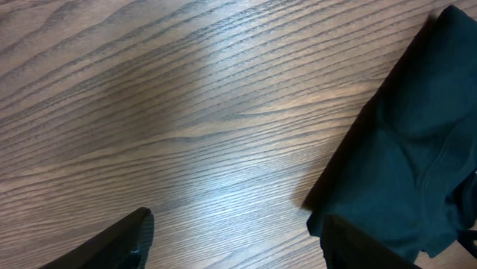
How far does the arm still need to advance before the fingertips are even with the garment at pixel (x=405, y=193)? Tell me briefly.
Answer: Approx. 14.9 centimeters.
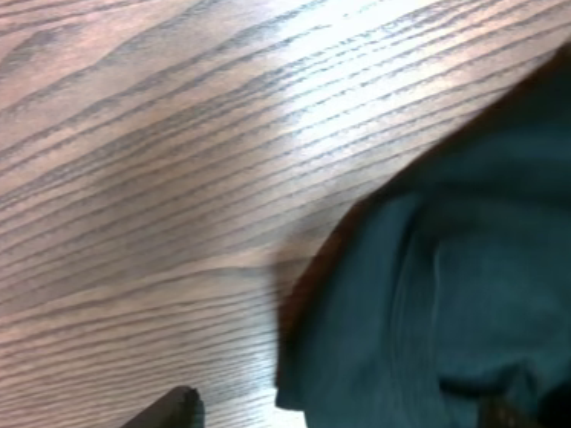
How far does the arm still need to advance before the fingertips are even with the garment at pixel (x=564, y=236)? Tell me briefly.
Answer: Approx. 15.6 centimeters.
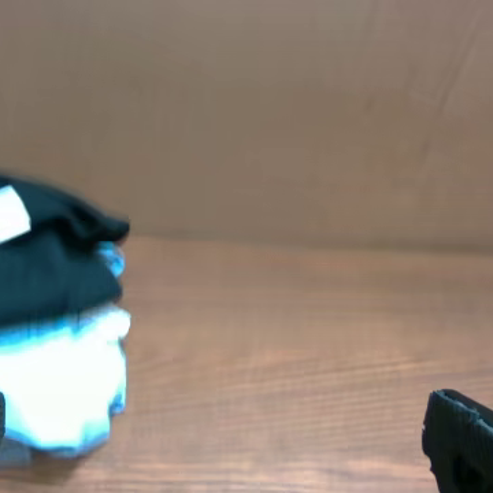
How far does the arm still need to advance before the fingertips are even with the cloth at pixel (x=54, y=360)? Tell me briefly.
Answer: Approx. 16.5 centimeters.
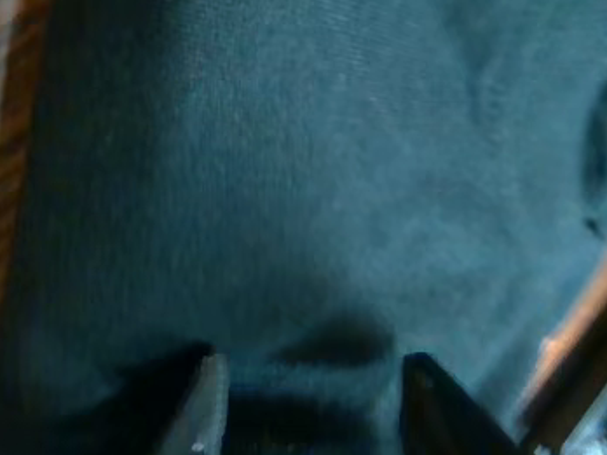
How far does the arm still need to advance before the fingertips are even with the garment at pixel (x=346, y=112)? Tell me briefly.
Answer: Approx. 5.4 centimeters.
